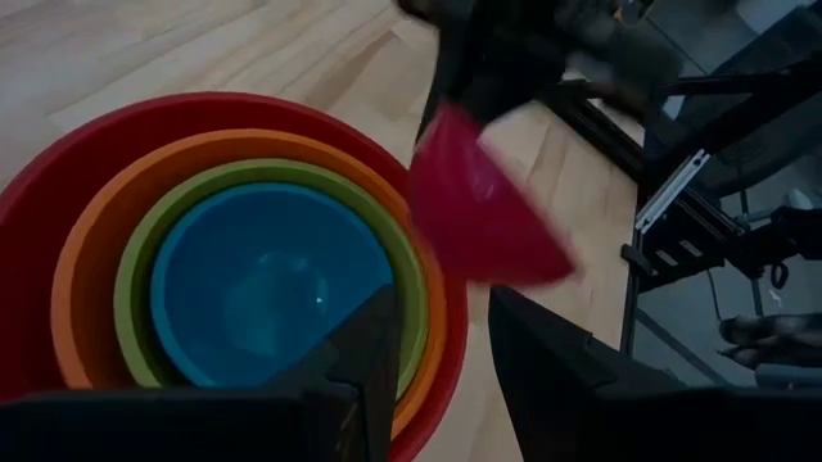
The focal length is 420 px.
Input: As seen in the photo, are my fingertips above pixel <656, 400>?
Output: Yes.
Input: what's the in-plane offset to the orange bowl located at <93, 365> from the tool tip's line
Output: 16.7 centimetres to the left; 7.3 centimetres down.
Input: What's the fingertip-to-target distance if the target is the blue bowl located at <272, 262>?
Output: Around 24.6 centimetres.
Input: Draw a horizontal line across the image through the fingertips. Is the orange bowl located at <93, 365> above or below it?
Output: Below.
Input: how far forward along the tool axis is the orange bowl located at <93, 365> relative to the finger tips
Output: Around 7.0 centimetres.
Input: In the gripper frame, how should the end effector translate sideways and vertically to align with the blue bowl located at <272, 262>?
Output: 12.1 centimetres to the left; 7.5 centimetres down.
